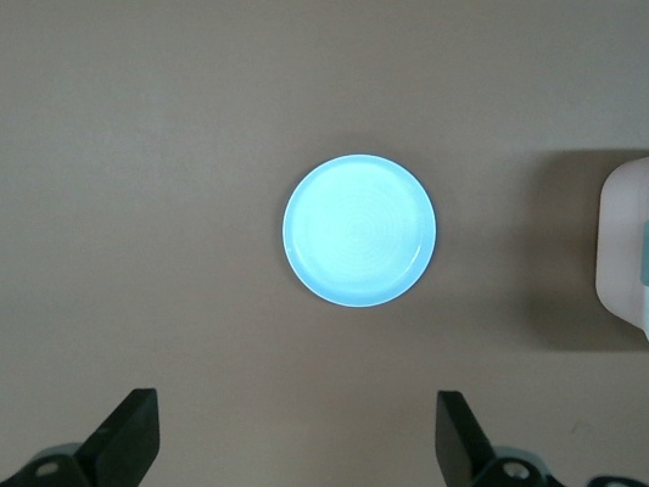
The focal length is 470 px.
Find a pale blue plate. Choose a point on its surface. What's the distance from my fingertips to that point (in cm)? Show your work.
Where the fingertips would meet: at (296, 417), depth ≈ 16.4 cm
Pale blue plate: at (359, 228), depth ≈ 58.7 cm
Forward = object depth − fingertip depth = 58.7 − 16.4 = 42.3 cm
Right of the fingertips ≈ 5.2 cm
Down from the fingertips ≈ -7.6 cm
Total distance = √(forward² + right² + down²) = √(42.3² + 5.2² + (-7.6)²) = 43.3 cm
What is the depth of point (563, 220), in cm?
59.3
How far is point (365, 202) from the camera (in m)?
0.584
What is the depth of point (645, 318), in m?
0.460
